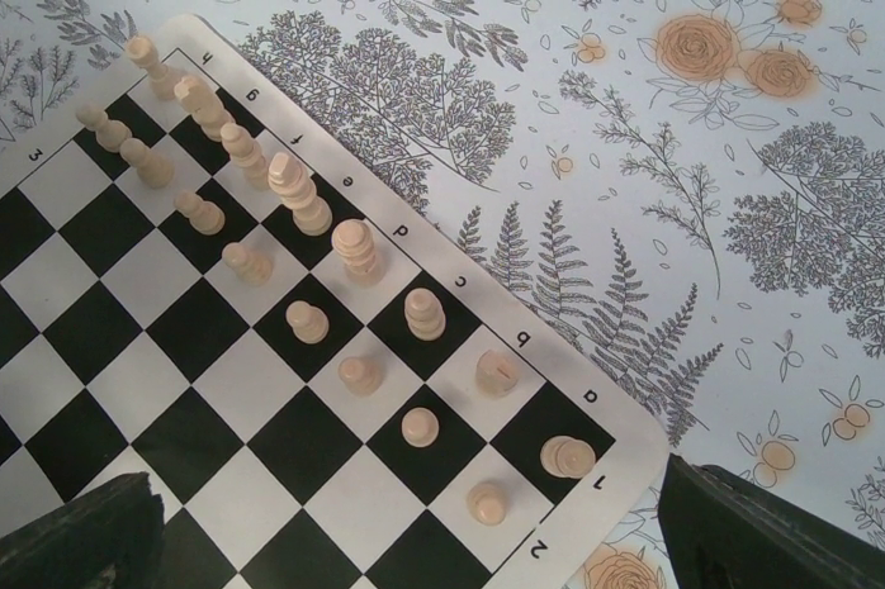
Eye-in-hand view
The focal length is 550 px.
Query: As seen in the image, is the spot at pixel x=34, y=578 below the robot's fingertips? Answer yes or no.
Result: Yes.
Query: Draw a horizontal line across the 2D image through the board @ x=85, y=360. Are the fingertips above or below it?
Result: Below.
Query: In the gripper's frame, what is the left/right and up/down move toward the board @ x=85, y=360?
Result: 15.9 cm left, then 5.9 cm down.
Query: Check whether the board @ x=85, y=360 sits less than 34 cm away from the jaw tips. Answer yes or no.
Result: Yes.
